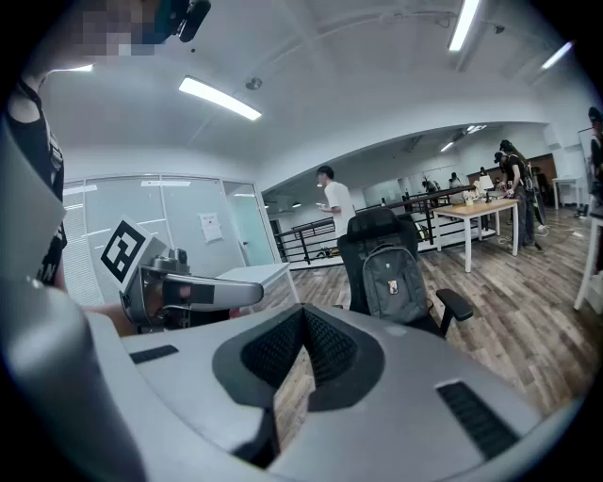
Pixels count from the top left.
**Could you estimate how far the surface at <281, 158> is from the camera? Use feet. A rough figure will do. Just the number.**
10

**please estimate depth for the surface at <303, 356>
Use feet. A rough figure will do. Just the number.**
4

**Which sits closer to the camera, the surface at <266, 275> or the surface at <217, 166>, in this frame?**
surface at <266, 275>

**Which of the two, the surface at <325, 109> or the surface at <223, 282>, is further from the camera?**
surface at <325, 109>

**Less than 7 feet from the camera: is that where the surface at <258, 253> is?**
No

